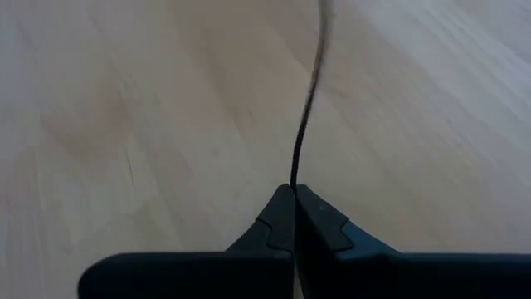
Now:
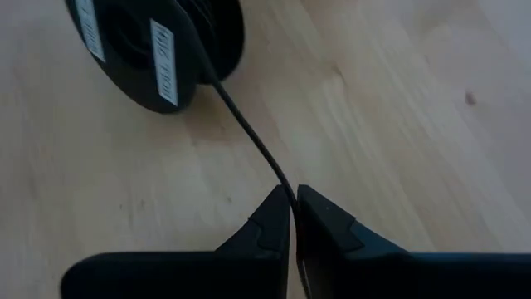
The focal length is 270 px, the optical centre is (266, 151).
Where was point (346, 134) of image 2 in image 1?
[456, 12]
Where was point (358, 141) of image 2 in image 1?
[471, 16]
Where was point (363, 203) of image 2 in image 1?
[497, 69]
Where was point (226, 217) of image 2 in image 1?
[350, 101]
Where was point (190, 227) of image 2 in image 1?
[313, 116]
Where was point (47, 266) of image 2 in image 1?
[155, 179]
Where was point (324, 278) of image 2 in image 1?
on the gripper
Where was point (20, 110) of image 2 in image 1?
[101, 39]
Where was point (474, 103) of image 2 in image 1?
out of view
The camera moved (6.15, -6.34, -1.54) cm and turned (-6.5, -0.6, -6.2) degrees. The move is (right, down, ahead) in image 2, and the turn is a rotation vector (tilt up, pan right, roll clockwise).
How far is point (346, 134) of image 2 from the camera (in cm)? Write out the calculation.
Match in image 1: (456, 12)
Lens distortion: small
Corrected for the turn = (456, 12) rotated by (6.5, 0.6, 6.2) degrees = (489, -7)
Parallax in x = 489 - 346 = 143 px
Pixels from centre = 489 - 266 = 223 px
Depth = (focal length · move right - pixels from centre · move ahead) / parallax = (270 · 6.15 - 223 · (-1.54)) / 143 = (1660.5 - (-343.42)) / 143 = 2003.92 / 143 = 14.0 cm
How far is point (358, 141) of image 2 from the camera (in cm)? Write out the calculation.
Match in image 1: (471, 16)
Lens distortion: small
Corrected for the turn = (471, 16) rotated by (6.5, 0.6, 6.2) degrees = (505, -1)
Parallax in x = 505 - 358 = 147 px
Pixels from centre = 505 - 266 = 239 px
Depth = (focal length · move right - pixels from centre · move ahead) / parallax = (270 · 6.15 - 239 · (-1.54)) / 147 = (1660.5 - (-368.06)) / 147 = 2028.56 / 147 = 13.8 cm
